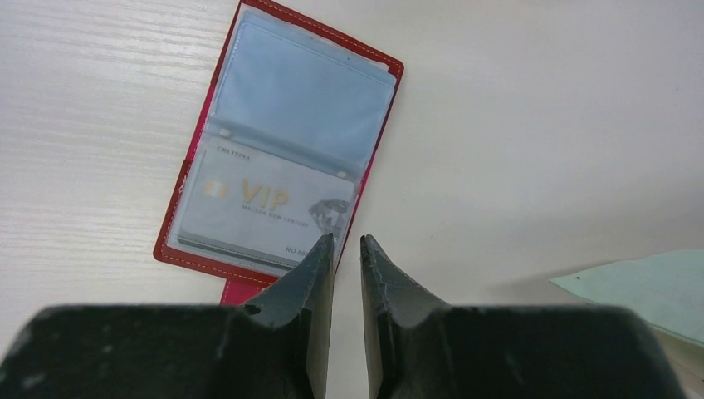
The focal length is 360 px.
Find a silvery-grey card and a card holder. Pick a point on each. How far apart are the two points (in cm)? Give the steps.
Silvery-grey card: at (266, 212), depth ≈ 20.4 cm
Card holder: at (283, 150), depth ≈ 20.4 cm
Offset in the image plane ≈ 3.7 cm
Depth offset = 20.4 − 20.4 = 0.0 cm
Straight-line distance = √(offset in the image plane² + depth offset²) = √(3.7² + 0.0²) = 3.7 cm
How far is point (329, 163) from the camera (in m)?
0.212
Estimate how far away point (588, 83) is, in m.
0.273
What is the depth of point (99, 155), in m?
0.188
